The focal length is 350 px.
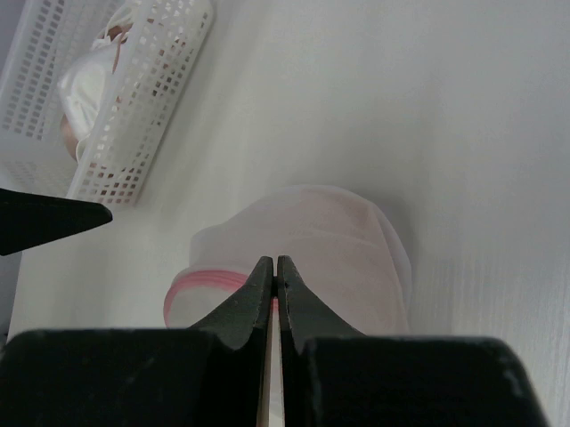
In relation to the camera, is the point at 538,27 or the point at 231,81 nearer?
the point at 538,27

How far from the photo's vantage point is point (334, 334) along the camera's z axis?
0.07 meters

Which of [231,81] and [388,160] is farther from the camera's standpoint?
[231,81]

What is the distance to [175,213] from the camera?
0.42m

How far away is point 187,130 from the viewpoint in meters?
0.42

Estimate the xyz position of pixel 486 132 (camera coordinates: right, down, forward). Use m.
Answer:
(0.149, -0.062, 0.255)

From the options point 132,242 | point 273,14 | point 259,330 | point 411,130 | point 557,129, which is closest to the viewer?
point 259,330

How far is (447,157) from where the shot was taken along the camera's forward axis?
267 mm

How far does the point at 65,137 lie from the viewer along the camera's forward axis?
1.470 ft

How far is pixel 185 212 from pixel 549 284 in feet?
1.13

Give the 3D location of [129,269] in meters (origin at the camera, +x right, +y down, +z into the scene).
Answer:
(-0.202, 0.068, 0.451)

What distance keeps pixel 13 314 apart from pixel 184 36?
561 millimetres

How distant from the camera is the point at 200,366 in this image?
3.3 centimetres

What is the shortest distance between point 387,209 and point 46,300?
0.55 metres

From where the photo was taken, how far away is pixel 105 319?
46.6 cm

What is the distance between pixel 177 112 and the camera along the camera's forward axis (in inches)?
17.11

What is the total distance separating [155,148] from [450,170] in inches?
13.33
